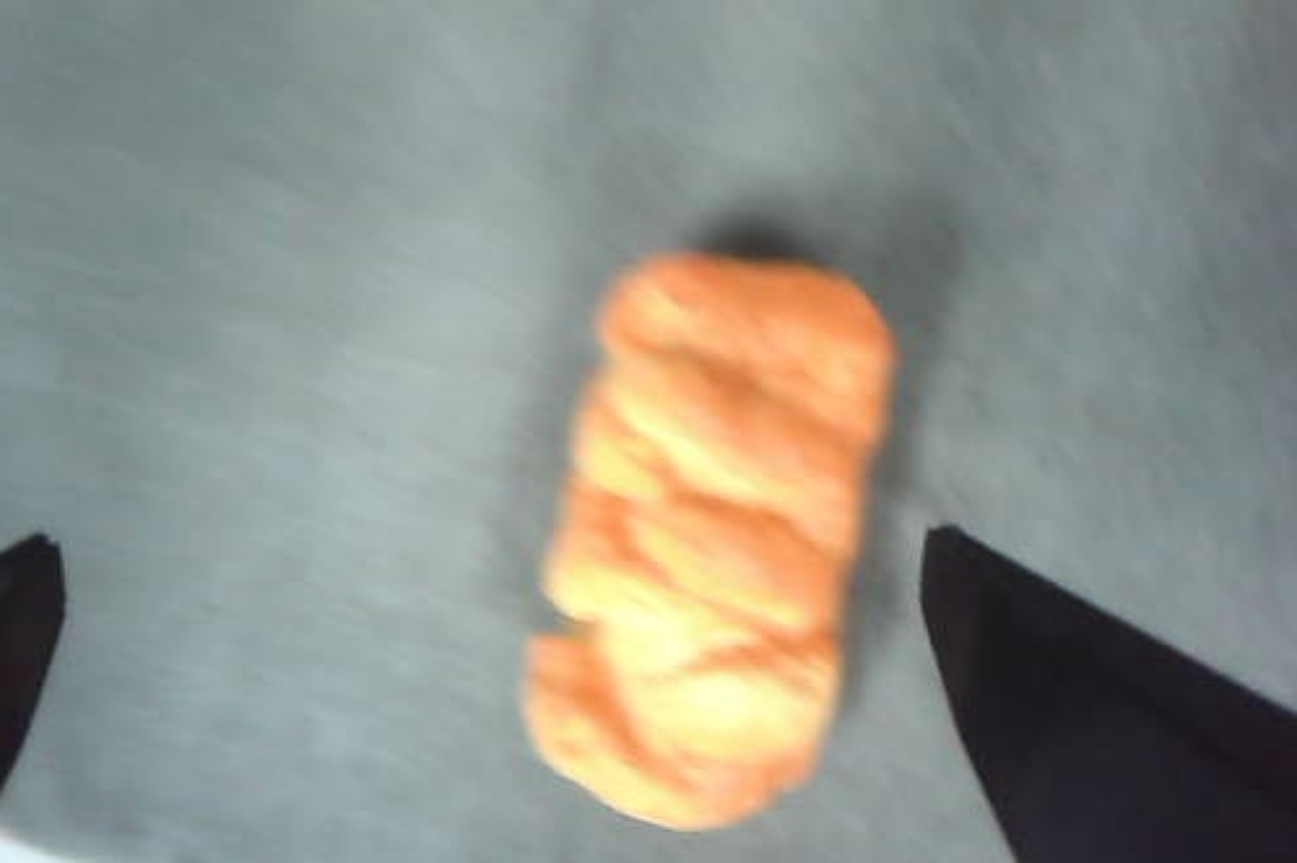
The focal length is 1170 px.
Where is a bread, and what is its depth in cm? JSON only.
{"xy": [710, 539], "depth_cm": 21.6}
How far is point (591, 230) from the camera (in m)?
0.273
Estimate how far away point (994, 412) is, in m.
0.241
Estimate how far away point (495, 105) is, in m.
0.284
